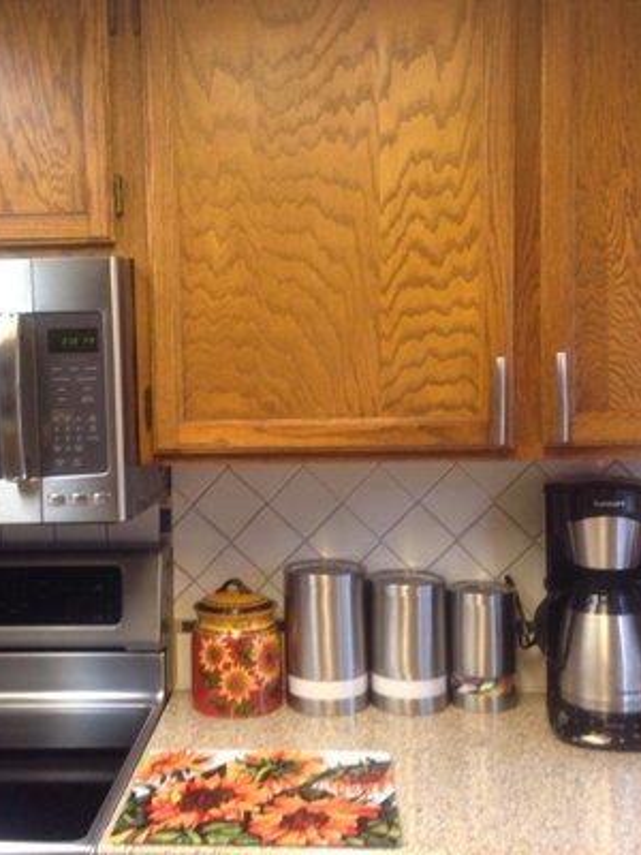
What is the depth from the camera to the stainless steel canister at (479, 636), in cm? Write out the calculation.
Edges: (484, 580), (484, 712)
Real span across the view: about 21.1 cm
Span in pixels = 712 - 580 = 132 px
Focal length: about 930 px
Depth = focal length * real span / span in pixels = 930 * 21.1 / 132 = 148.7 cm
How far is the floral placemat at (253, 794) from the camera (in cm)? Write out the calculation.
Edges: (123, 799), (397, 799)
Real span across the view: about 34.7 cm
Span in pixels = 397 - 123 = 274 px
Depth = focal length * real span / span in pixels = 930 * 34.7 / 274 = 117.8 cm
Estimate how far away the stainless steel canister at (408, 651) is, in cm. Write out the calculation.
Edges: (408, 569), (411, 715)
Real span across the view: about 23.2 cm
Span in pixels = sqrt((411 - 408)^2 + (715 - 569)^2) = 146 px
Depth = focal length * real span / span in pixels = 930 * 23.2 / 146 = 147.8 cm
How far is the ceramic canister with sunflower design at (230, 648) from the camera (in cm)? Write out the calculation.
Edges: (236, 578), (236, 717)
Real span across the view: about 22.3 cm
Span in pixels = 717 - 578 = 139 px
Depth = focal length * real span / span in pixels = 930 * 22.3 / 139 = 149.2 cm
